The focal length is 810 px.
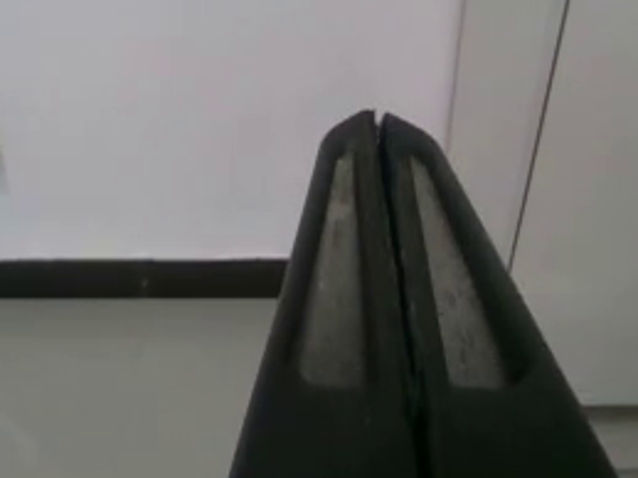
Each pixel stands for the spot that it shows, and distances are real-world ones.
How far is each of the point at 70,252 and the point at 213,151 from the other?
266 millimetres

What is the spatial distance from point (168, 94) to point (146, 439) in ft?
1.392

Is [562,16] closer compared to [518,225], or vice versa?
[562,16]

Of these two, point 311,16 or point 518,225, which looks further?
point 311,16

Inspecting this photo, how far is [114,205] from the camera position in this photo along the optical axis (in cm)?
105.1

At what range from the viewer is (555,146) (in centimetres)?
63.4

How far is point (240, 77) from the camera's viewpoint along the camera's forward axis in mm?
925

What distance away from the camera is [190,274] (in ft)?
3.699

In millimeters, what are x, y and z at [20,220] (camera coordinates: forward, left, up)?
(1063, 396, 26)

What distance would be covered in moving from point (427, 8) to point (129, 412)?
616 mm

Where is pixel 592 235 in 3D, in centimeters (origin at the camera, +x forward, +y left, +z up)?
(70.7, -23.6, 0.4)

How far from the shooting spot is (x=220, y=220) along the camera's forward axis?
3.518 ft

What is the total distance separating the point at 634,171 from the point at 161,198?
60.2 cm

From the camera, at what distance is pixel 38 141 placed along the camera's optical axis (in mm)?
977

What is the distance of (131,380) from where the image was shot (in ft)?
3.501

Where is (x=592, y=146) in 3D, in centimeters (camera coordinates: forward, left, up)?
(63.7, -21.5, 7.4)

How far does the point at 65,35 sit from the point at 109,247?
1.054 ft

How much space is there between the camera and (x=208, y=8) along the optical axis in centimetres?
86.6

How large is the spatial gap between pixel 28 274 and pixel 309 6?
0.555 meters

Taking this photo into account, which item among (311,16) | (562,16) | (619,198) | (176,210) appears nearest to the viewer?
(562,16)

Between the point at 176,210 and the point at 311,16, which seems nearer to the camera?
the point at 311,16

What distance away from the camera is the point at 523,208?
0.682 metres

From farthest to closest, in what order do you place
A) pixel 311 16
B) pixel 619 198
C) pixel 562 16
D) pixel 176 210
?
pixel 176 210 → pixel 311 16 → pixel 619 198 → pixel 562 16
